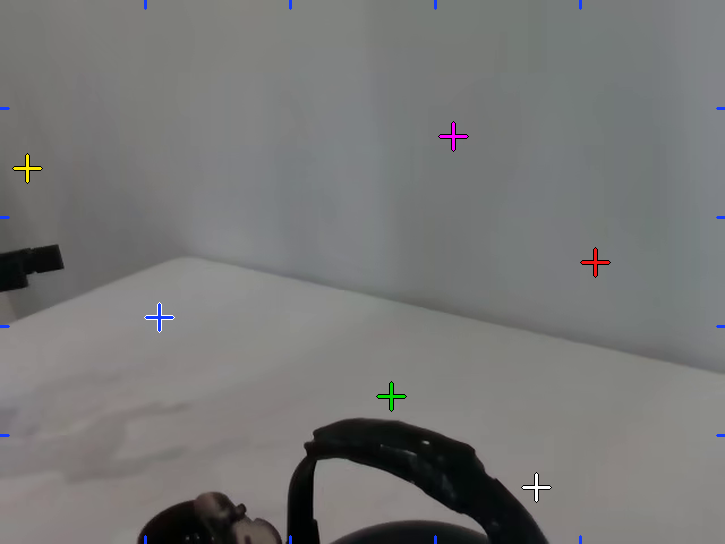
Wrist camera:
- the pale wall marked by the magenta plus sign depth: 60.8 cm
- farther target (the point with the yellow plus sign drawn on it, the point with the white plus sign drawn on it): the point with the yellow plus sign drawn on it
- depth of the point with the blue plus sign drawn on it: 79.2 cm
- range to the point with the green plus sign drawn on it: 55.0 cm
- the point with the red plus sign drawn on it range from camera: 56.0 cm
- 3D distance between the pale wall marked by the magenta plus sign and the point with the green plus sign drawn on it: 23.4 cm
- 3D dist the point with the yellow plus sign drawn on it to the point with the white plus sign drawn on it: 114.6 cm
